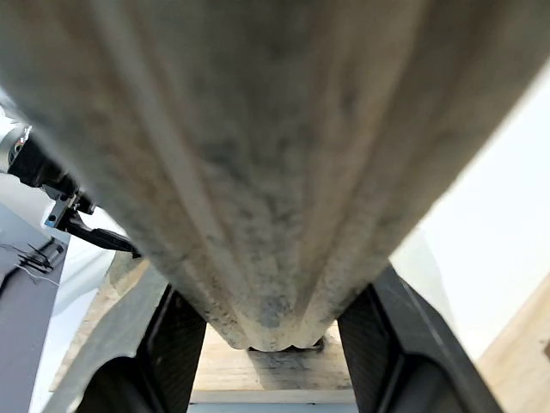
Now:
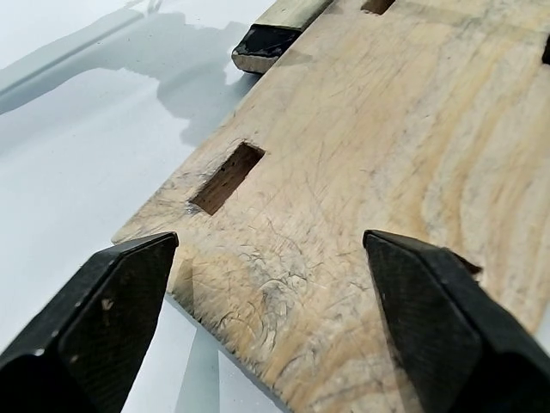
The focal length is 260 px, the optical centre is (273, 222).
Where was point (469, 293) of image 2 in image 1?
on the gripper
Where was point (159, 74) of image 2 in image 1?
hidden
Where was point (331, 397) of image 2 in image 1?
out of view
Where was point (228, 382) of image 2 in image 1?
out of view
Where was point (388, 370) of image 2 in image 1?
out of view
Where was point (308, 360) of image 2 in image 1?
out of view
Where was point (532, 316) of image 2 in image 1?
out of view
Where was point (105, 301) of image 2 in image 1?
on the gripper
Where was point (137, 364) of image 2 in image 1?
on the gripper
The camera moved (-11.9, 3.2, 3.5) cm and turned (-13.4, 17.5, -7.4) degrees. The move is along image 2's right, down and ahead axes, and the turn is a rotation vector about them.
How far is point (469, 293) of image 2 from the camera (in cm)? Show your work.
Same point in image 1: it moves with the camera, so can't triangulate
Estimated depth ≈ 5.6 cm
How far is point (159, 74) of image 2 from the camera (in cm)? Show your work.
Same point in image 1: hidden, so can't triangulate
Estimated depth ≈ 20.4 cm
